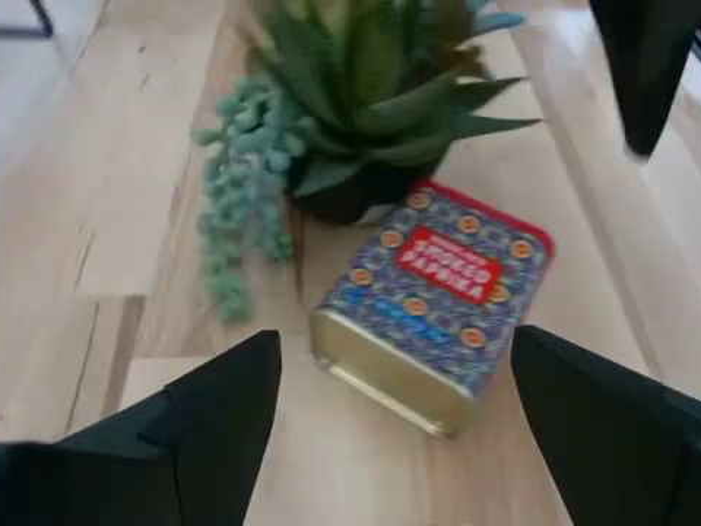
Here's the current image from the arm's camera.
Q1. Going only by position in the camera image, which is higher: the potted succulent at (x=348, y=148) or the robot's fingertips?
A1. the potted succulent at (x=348, y=148)

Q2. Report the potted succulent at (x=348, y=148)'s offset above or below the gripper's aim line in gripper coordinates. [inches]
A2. up 1.4 inches

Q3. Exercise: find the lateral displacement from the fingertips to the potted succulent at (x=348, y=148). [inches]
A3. left 0.6 inches

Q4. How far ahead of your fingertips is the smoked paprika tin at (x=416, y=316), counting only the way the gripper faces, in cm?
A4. 5.4 centimetres

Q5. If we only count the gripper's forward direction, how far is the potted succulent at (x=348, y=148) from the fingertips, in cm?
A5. 9.7 centimetres

